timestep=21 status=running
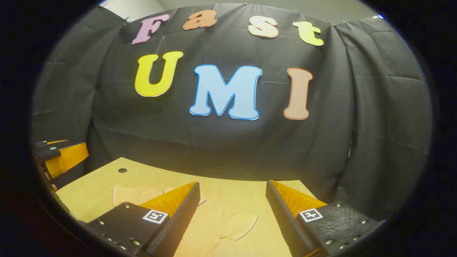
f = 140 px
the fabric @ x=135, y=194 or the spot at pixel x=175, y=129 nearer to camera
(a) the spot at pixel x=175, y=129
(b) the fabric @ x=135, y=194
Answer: (b) the fabric @ x=135, y=194
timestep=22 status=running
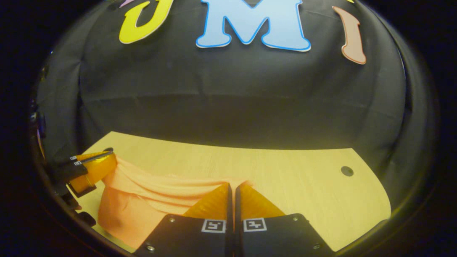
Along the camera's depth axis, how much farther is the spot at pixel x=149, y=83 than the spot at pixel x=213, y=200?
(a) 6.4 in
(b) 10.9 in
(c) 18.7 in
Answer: (b) 10.9 in
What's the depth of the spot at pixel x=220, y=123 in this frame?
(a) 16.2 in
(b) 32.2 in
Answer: (a) 16.2 in
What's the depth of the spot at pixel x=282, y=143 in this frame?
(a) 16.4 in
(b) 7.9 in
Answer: (a) 16.4 in
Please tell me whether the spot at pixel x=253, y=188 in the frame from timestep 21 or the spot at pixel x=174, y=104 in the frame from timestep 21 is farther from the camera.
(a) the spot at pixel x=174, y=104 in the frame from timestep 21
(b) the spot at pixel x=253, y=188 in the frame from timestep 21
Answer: (a) the spot at pixel x=174, y=104 in the frame from timestep 21
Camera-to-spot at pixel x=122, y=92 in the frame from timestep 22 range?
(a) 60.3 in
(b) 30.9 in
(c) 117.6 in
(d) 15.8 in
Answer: (d) 15.8 in
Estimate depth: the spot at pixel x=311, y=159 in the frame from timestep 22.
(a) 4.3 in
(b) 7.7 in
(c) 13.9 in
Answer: (c) 13.9 in
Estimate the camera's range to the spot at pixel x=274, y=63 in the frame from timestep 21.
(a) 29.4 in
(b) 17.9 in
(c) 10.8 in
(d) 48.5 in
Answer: (b) 17.9 in
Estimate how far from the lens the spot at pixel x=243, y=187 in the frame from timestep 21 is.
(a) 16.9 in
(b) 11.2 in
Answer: (a) 16.9 in
